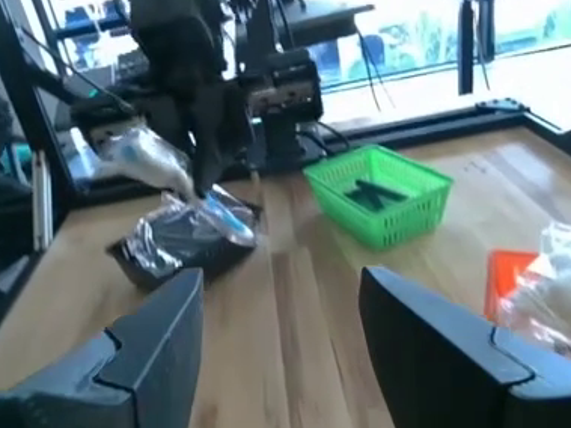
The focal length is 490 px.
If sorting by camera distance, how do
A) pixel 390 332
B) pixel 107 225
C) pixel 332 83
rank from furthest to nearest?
pixel 332 83 > pixel 107 225 > pixel 390 332

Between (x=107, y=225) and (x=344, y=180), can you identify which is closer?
(x=344, y=180)

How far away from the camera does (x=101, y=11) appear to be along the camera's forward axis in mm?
3161

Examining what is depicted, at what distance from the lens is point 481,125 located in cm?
76.7

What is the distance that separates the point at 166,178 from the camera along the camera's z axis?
276 millimetres

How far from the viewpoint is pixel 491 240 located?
1.746 feet

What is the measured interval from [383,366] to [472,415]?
0.028 metres

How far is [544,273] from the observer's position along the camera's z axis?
360 mm

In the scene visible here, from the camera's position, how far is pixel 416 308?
84 millimetres

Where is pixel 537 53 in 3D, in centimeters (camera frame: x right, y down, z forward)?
(179.5, -115.7, 360.6)

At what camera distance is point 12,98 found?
65.5cm

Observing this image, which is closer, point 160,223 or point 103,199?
point 160,223

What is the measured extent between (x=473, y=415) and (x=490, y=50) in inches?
153.77

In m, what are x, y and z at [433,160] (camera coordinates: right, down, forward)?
(0.209, -0.077, 0.715)

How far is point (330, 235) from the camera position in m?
0.582

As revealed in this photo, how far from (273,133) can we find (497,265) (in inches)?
16.66

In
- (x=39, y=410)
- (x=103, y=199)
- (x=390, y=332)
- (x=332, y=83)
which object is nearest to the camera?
(x=39, y=410)

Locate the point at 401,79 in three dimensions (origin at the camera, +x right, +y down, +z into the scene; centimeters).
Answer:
(83.5, -98.7, 360.0)

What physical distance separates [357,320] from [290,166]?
337mm

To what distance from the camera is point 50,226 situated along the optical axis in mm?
684

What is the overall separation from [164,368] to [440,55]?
3.834 metres

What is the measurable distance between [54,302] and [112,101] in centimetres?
30.6
